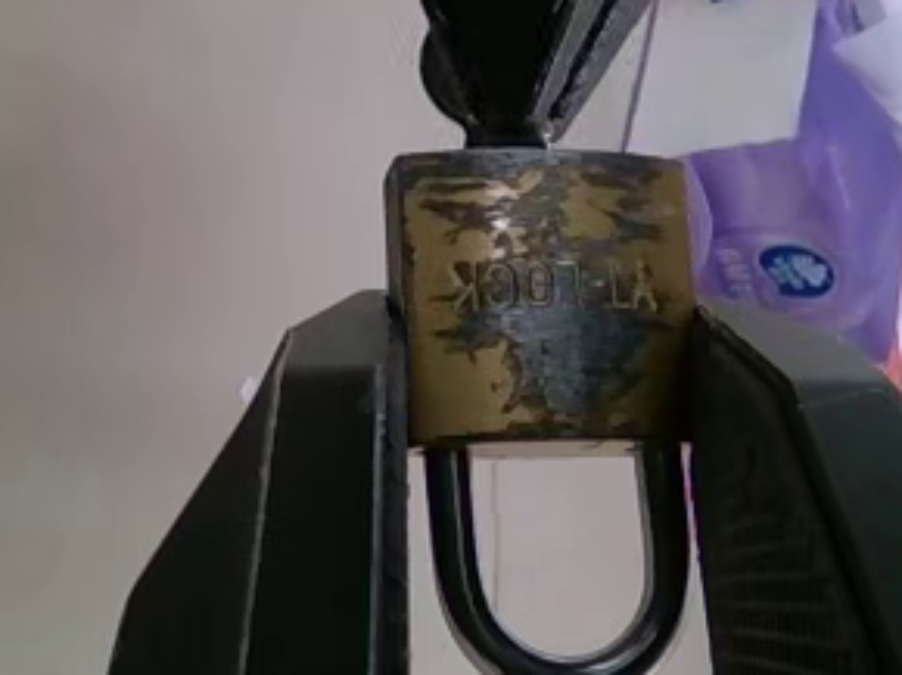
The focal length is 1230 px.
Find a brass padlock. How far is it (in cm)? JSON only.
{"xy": [539, 262], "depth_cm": 9.7}
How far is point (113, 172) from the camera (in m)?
0.20
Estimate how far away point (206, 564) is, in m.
0.07
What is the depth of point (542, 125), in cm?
10.3
